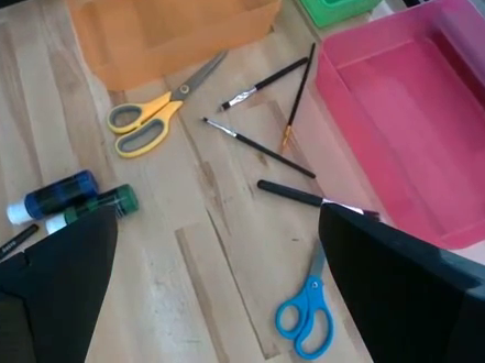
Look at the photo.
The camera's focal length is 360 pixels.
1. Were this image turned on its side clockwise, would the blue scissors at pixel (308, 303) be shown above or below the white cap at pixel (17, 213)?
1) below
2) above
1) below
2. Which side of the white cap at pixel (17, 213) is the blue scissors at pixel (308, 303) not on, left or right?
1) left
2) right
1) left
